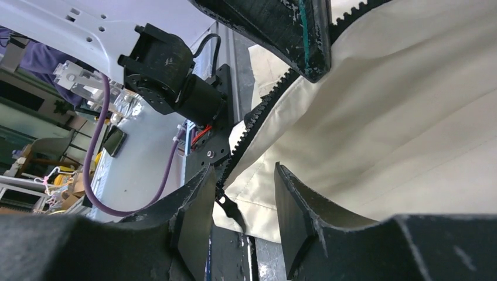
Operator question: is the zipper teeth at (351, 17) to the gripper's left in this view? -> no
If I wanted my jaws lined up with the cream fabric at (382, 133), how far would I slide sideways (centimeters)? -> right by 10.3 cm
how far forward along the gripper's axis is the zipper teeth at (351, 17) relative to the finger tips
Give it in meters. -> 0.042 m
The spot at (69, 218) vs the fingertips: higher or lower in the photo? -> lower
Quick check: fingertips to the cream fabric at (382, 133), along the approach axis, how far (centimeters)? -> 4.2 cm
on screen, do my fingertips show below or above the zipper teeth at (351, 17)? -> below
